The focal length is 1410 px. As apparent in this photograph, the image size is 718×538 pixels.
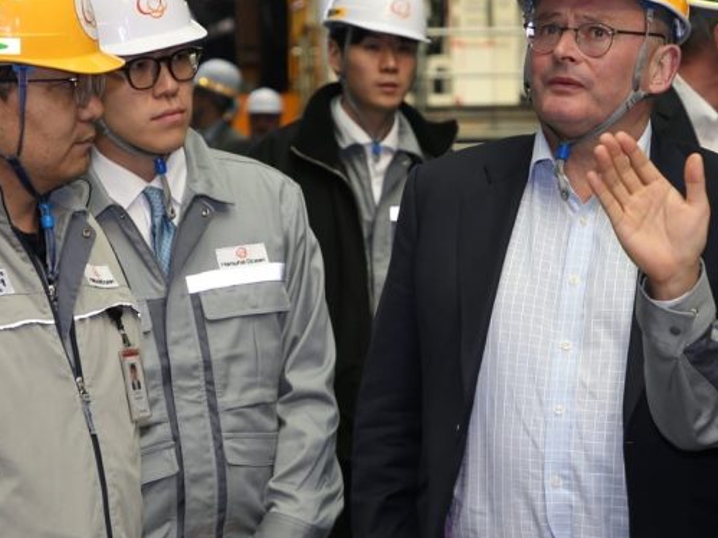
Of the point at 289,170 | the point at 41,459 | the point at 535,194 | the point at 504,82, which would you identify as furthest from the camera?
the point at 504,82

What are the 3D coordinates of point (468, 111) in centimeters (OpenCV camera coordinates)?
(84, -121, 1081)

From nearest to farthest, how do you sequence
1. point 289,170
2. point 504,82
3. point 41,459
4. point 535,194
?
point 41,459 < point 535,194 < point 289,170 < point 504,82

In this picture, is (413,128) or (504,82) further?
(504,82)

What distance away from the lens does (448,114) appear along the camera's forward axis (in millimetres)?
11050

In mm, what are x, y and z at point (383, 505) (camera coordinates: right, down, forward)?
(49, 471, 2803)

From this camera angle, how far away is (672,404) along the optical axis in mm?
2388

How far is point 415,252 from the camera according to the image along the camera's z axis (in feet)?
9.31

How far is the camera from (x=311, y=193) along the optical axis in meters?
4.22

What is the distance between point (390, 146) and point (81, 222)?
202cm

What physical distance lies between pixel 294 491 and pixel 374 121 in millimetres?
1849

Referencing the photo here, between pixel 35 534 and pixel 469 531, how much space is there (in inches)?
32.0

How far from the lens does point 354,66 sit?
15.2 feet

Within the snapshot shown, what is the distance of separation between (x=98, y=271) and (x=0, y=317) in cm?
29

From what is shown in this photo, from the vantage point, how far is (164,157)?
10.3ft

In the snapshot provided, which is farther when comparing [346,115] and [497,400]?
[346,115]

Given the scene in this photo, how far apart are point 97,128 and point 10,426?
0.98 meters

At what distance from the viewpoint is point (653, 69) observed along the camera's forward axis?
278cm

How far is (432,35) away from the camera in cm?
1034

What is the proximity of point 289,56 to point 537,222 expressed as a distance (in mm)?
15977

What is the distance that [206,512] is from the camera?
2941mm

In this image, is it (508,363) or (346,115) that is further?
(346,115)

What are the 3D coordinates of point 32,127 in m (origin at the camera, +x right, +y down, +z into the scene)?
(-0.58, -0.25, 2.50)
